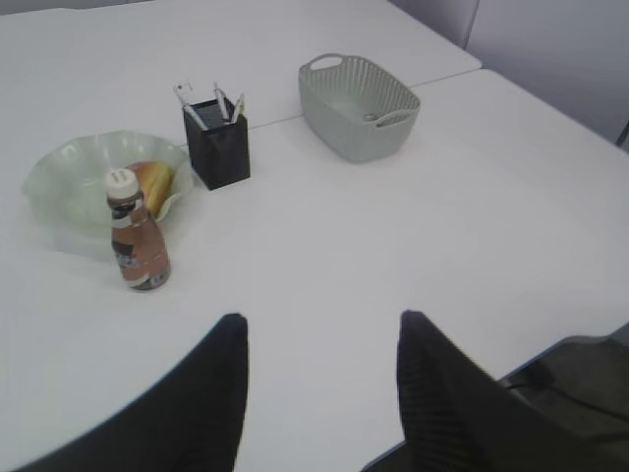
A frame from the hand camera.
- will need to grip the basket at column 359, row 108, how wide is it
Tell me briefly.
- I'd put it at 23 cm.
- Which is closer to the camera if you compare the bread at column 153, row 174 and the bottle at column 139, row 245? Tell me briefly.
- I'd say the bottle.
